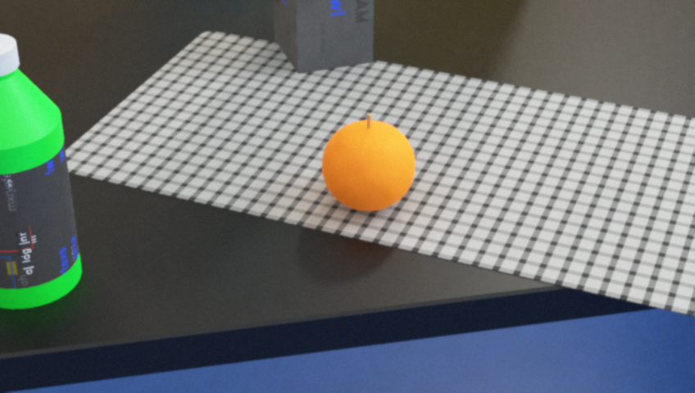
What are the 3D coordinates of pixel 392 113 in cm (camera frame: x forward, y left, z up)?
(98.1, -3.4, 6.4)

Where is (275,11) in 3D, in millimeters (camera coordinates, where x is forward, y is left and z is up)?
(1069, 60, 156)

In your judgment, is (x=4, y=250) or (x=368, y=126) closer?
(x=4, y=250)

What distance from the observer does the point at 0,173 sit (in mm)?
722

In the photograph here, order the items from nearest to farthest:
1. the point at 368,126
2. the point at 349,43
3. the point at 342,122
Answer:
the point at 368,126
the point at 342,122
the point at 349,43

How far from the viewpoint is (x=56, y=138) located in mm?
739

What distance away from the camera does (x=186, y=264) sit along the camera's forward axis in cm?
81.3

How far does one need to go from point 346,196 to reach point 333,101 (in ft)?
0.570

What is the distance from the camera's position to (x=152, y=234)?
84.2 cm

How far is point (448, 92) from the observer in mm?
1010

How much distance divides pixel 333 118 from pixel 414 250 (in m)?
0.184

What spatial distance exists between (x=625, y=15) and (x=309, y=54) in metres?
0.303

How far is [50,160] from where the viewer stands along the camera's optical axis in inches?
29.04

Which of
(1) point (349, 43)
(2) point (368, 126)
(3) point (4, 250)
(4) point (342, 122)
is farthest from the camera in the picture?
(1) point (349, 43)

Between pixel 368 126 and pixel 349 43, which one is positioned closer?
pixel 368 126

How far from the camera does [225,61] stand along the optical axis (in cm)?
105.5

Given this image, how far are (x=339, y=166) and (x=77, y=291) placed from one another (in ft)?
0.611

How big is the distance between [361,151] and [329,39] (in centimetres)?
22.3

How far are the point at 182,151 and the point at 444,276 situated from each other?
23.8 cm

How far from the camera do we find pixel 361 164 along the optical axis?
82.9 cm

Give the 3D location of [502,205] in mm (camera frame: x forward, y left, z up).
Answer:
(872, -107, -6)

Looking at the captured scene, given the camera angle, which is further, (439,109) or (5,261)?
(439,109)

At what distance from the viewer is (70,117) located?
97.6cm
